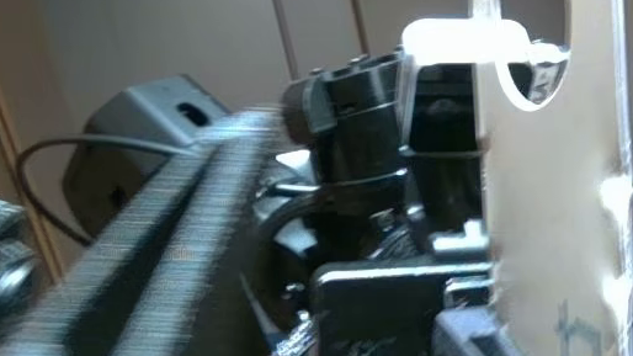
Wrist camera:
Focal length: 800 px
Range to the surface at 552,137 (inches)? About 7 in.
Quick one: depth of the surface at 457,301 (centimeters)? About 25 cm.
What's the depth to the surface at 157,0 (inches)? About 101 in.
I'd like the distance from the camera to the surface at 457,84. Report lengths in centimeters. About 28 cm.
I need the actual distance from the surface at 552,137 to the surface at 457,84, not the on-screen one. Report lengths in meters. About 0.12 m.
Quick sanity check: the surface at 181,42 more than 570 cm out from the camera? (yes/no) No.
